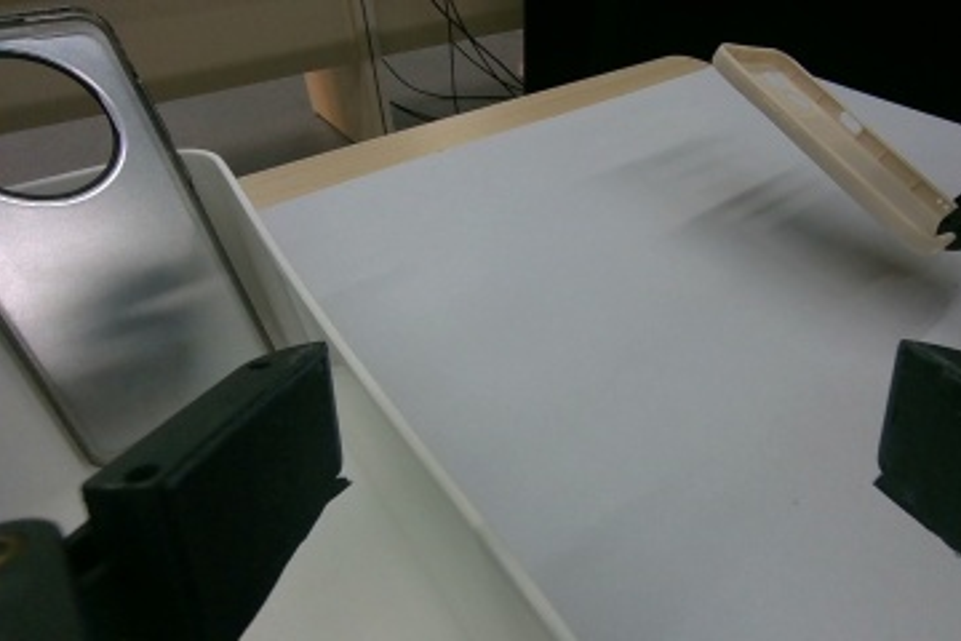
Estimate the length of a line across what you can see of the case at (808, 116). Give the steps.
Physical size ≈ 16.7 cm
Opposite edges: (724, 42), (951, 242)
Apparent size = sqrt((951 - 724)^2 + (242 - 42)^2) = 303 px
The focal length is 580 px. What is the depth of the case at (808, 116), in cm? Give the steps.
Depth = focal length * physical size / apparent size = 580 * 16.7 / 303 = 32.0 cm
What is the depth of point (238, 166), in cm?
180.5
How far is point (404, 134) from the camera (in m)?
0.527
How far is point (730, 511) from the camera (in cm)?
23.0
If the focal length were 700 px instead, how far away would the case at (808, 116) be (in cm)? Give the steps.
Depth = focal length * physical size / apparent size = 700 * 16.7 / 303 = 38.6 cm
